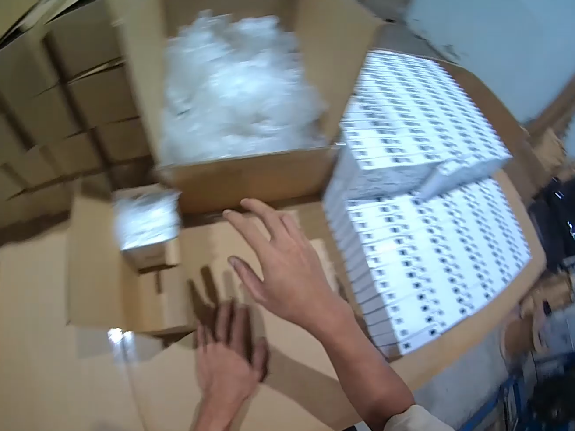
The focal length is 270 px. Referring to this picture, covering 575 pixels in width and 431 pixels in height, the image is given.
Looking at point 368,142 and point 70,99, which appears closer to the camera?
point 70,99

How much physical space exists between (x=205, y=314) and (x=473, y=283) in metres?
0.493

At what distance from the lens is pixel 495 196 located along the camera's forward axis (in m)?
0.550

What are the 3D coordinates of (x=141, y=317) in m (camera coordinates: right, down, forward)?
(-0.232, 0.166, 0.364)

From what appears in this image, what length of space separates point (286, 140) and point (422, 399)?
4.745ft

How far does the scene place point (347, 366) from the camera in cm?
26.9

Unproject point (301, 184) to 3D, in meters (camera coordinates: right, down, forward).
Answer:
(0.025, -0.055, 0.481)

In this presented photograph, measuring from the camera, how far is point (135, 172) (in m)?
0.424

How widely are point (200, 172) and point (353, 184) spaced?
0.245 metres

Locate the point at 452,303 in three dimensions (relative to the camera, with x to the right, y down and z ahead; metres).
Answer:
(0.295, 0.156, 0.394)

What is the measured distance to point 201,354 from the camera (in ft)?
1.165

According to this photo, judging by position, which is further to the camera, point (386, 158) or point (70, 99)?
point (386, 158)

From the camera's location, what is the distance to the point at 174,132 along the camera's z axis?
1.180 feet

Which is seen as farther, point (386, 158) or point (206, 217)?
point (206, 217)

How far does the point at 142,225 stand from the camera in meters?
0.348

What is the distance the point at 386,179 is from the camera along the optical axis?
434 millimetres

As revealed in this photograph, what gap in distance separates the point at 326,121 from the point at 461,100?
475 mm

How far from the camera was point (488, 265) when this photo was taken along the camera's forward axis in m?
0.446

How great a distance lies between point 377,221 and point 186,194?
12.65 inches

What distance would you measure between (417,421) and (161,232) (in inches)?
17.50

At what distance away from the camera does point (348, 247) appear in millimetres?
478
